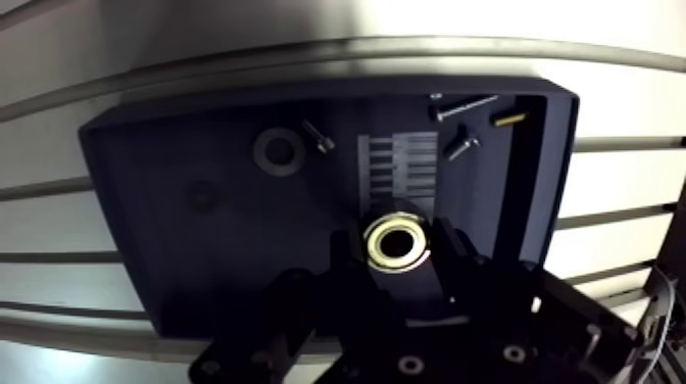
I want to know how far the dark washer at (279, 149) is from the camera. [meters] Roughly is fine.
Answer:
0.17m
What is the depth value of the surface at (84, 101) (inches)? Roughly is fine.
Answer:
6in
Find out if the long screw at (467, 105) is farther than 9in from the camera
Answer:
no
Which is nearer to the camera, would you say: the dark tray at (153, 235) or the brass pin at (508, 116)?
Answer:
the brass pin
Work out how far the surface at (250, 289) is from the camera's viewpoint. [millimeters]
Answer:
210mm
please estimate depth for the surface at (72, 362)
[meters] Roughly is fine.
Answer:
0.25m
